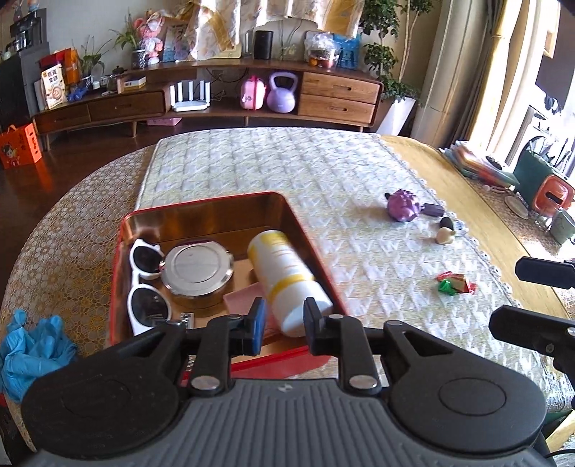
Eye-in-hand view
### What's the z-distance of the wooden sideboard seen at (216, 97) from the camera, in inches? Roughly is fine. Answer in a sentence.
The z-distance from the camera to the wooden sideboard seen at (216, 97) is 65 inches.

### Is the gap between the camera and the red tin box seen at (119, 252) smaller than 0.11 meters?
no

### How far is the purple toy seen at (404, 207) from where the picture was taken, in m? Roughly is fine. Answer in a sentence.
In camera coordinates, the purple toy seen at (404, 207) has a depth of 0.36 meters.

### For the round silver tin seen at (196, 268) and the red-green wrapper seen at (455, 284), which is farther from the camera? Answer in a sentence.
Out of the round silver tin seen at (196, 268) and the red-green wrapper seen at (455, 284), the one further from the camera is the red-green wrapper.

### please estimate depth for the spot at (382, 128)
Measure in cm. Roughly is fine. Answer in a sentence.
The spot at (382, 128) appears at a camera distance of 167 centimeters.

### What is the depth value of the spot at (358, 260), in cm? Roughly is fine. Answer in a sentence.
The camera is separated from the spot at (358, 260) by 32 centimeters.

